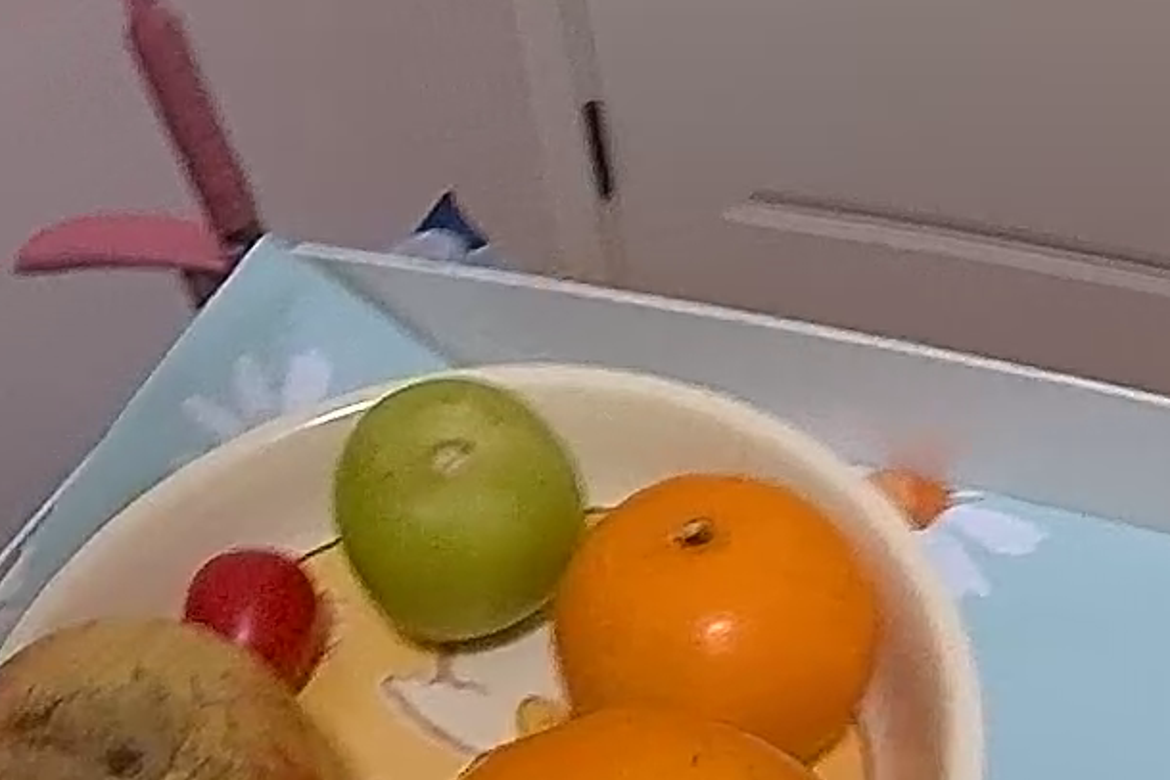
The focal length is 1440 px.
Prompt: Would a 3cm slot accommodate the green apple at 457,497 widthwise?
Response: no

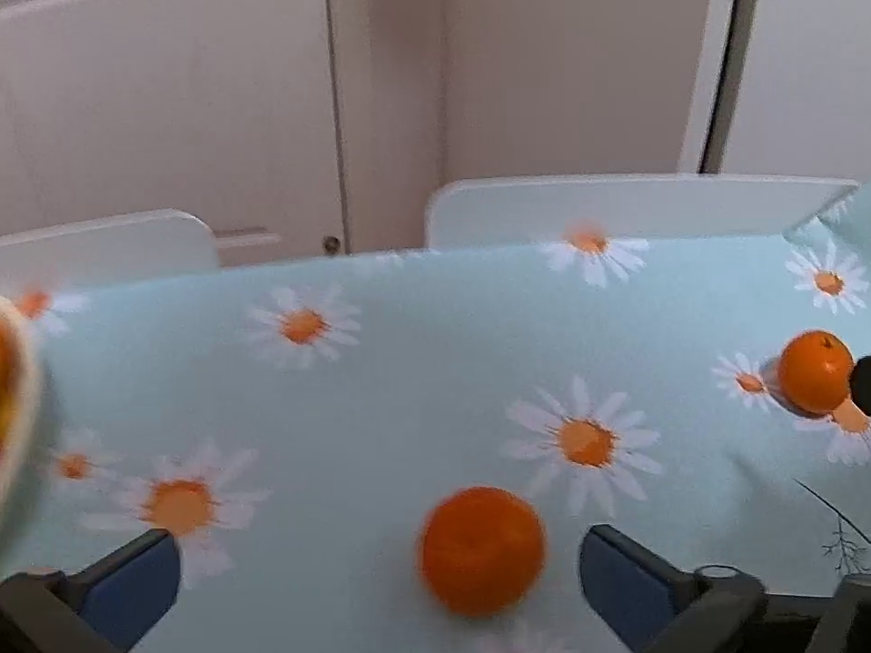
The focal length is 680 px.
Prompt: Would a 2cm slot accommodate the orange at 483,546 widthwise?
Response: no

